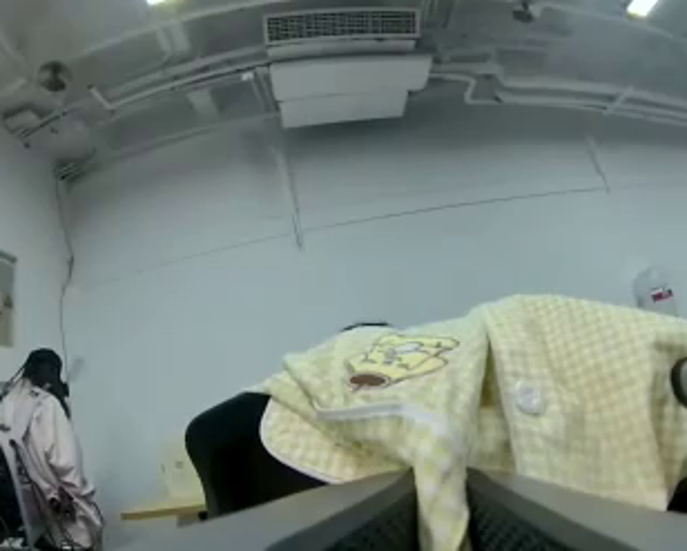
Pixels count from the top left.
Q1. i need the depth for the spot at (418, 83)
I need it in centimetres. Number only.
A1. 211.5

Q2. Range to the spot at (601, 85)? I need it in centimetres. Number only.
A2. 196.0

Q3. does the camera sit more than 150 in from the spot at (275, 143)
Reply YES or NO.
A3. NO

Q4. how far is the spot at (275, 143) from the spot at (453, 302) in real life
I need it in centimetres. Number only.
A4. 175.6

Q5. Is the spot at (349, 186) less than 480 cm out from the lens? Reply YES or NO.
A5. YES

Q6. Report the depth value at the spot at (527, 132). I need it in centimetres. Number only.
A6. 252.2

